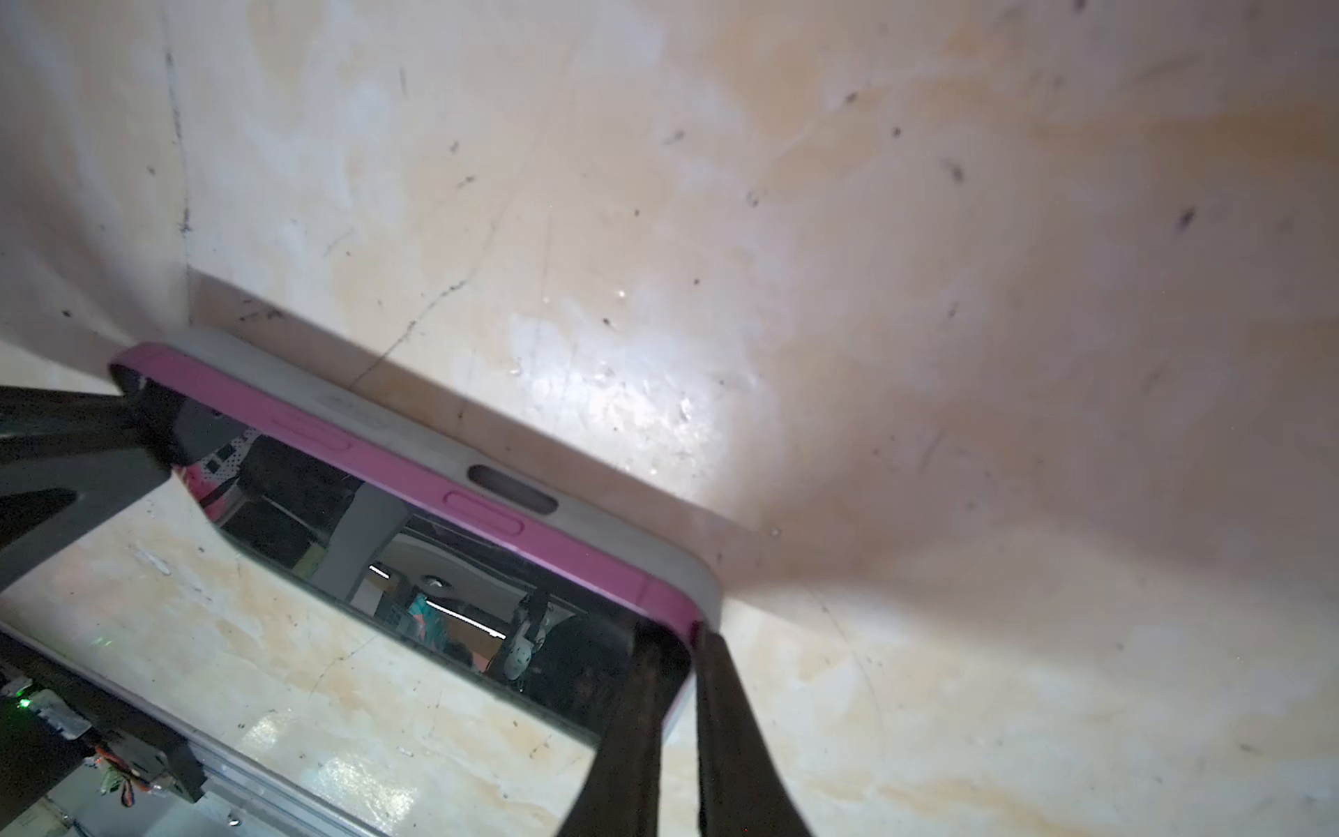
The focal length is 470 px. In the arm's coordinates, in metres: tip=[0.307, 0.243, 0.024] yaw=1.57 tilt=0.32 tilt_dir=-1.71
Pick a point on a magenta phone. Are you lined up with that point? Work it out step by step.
Magenta phone: at (504, 577)
Spot straight below the gripper: (696, 607)
Gap right in the picture ≈ -0.039 m
Gap up in the picture ≈ 0.012 m
Picture right, in the arm's axes = (cos(yaw), sin(yaw)) = (cos(1.57), sin(1.57)) = (0.001, 1.000)
Picture up, in the arm's axes = (-sin(yaw), cos(yaw)) = (-1.000, 0.001)
Move = gap right × picture right + gap up × picture up = -0.039 × (0.001, 1.000) + 0.012 × (-1.000, 0.001) = (-0.012, -0.039) m
New position = tip + move = (0.307, 0.243) + (-0.012, -0.039) = (0.295, 0.204) m
Length of the move = √((-0.012)² + (-0.039)²) = 0.041 m
Lined up (within 0.02 m)? 0.041 ≥ 0.02, so no
